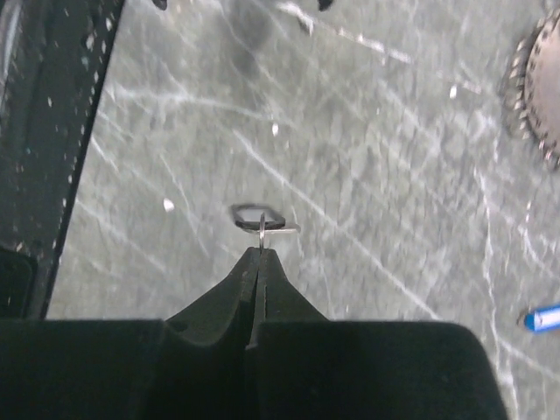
Prompt: Distance from the spot at 346,46 to the spot at 178,232, in inches? A rough figure will do. Spell it out.
Response: Eight inches.

Prompt: For the spot at 469,97 and the spot at 112,353, whose distance to the camera is larger?
Response: The spot at 469,97.

Prompt: Find the depth of the spot at 16,269. Answer in inches. A rough figure will do. Spell it out.
Response: Twelve inches.

Prompt: Give the 3D distance separating the spot at 16,269 and the spot at 271,173. Answer in inches. A rough figure will do. Spell it out.
Response: Nine inches.

Prompt: Camera distance of the spot at 271,173, in inches? A rough figure will do. Spell it out.
Response: Twelve inches.

Prompt: Range to the spot at 178,232, in inches? A rough figure will do. Spell it out.
Response: Twelve inches.

Prompt: If I'm looking through this camera, how far away is the spot at 346,46, in inches? A rough figure will do. Spell it out.
Response: Eleven inches.

Prompt: Can you tell how far the spot at 158,99 is from the camera, in inches? A rough figure will do. Spell it out.
Response: Eleven inches.

